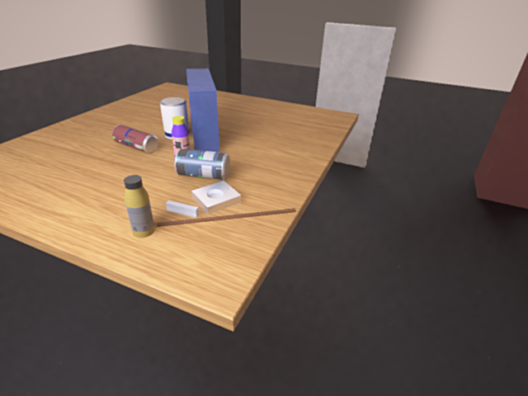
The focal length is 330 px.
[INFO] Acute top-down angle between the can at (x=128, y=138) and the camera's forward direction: 59°
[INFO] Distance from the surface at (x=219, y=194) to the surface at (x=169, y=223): 13.5 cm
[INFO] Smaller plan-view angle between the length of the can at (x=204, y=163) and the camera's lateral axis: 9°
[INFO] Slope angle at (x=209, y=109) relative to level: 90°
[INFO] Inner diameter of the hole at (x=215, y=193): 3.8 cm
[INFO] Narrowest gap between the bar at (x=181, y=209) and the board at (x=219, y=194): 1.6 cm
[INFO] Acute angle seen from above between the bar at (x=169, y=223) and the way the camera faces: 77°
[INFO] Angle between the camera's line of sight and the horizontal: 34°
